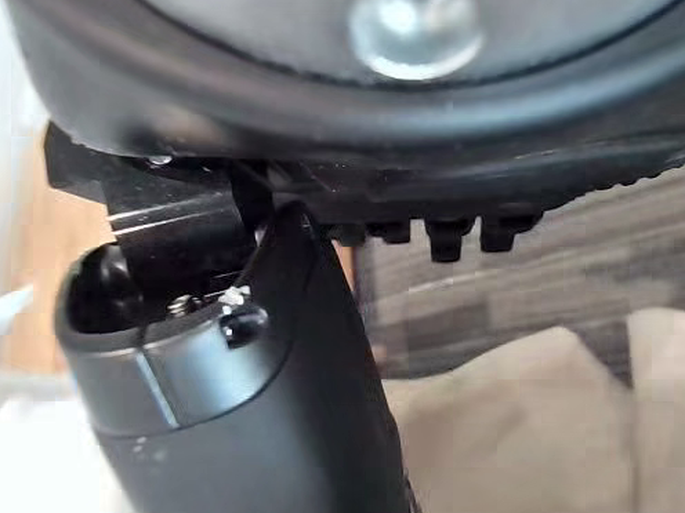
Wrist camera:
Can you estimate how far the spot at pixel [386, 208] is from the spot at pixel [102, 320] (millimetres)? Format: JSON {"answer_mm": 51}
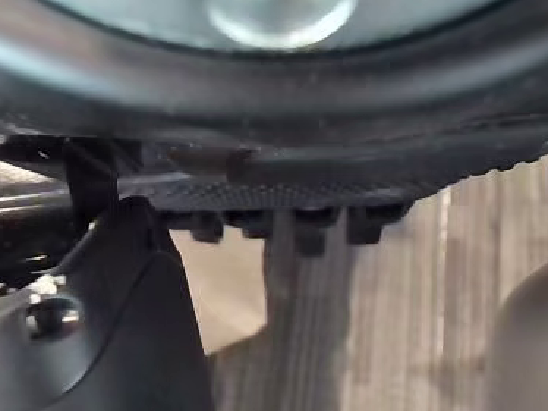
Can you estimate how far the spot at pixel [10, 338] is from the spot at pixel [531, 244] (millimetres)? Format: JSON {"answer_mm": 657}
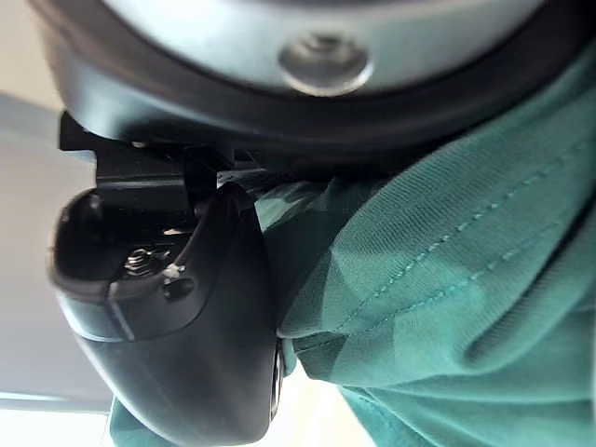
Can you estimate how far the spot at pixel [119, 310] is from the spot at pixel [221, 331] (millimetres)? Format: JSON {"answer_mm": 20}
